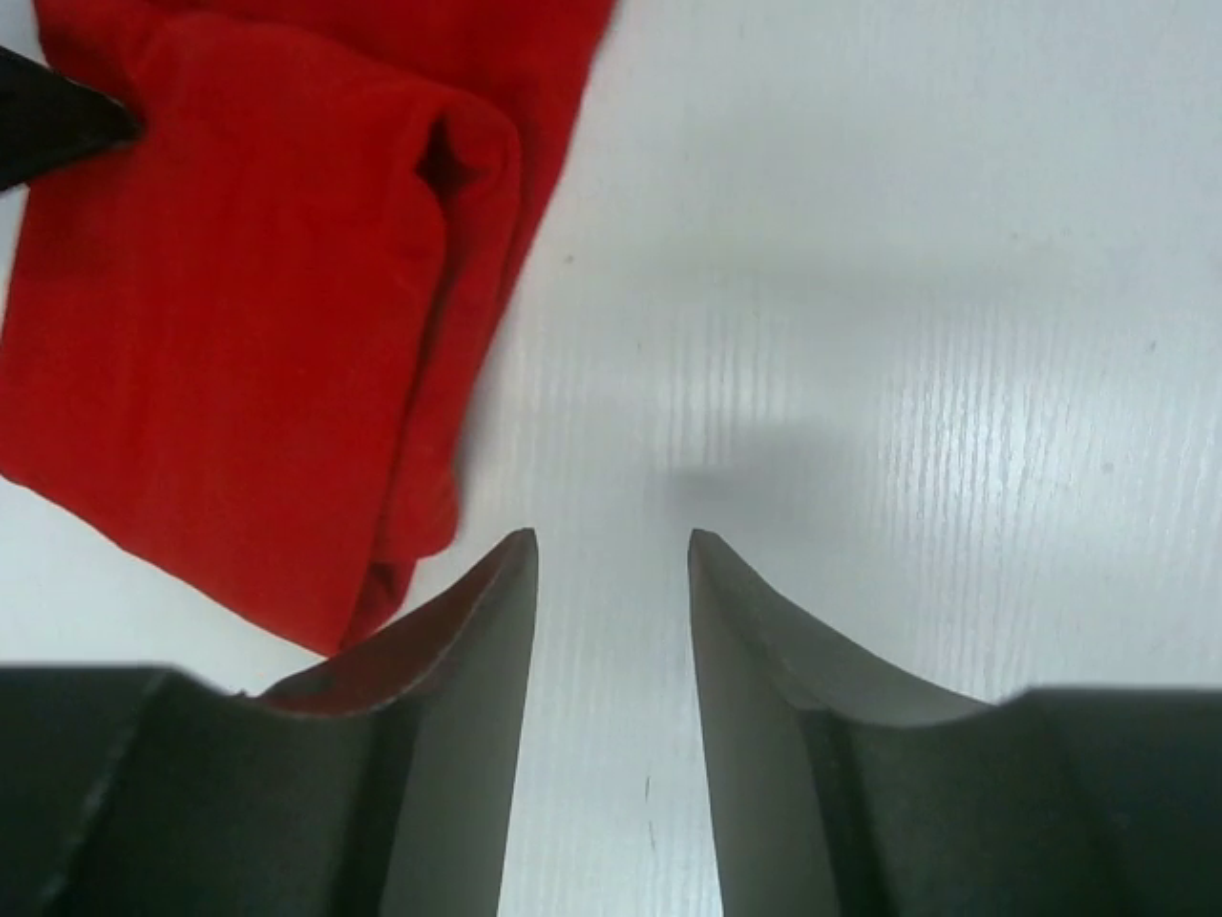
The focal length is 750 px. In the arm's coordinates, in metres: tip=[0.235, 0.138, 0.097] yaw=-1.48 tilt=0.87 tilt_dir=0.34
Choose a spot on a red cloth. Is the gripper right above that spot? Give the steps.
Red cloth: pixel (256, 297)
Going straight down, the gripper lands at: (686, 512)
Offset right in the picture ≈ -0.126 m
Offset up in the picture ≈ 0.067 m
Picture right, in the arm's axes = (cos(yaw), sin(yaw)) = (cos(-1.48), sin(-1.48)) = (0.091, -0.996)
Picture up, in the arm's axes = (-sin(yaw), cos(yaw)) = (0.996, 0.091)
Move = offset right × picture right + offset up × picture up = -0.126 × (0.091, -0.996) + 0.067 × (0.996, 0.091) = (0.055, 0.132) m
New position = tip + move = (0.235, 0.138) + (0.055, 0.132) = (0.290, 0.270) m
Length of the move = √(0.055² + 0.132²) = 0.143 m
Lined up (within 0.02 m)? 0.143 ≥ 0.02, so no
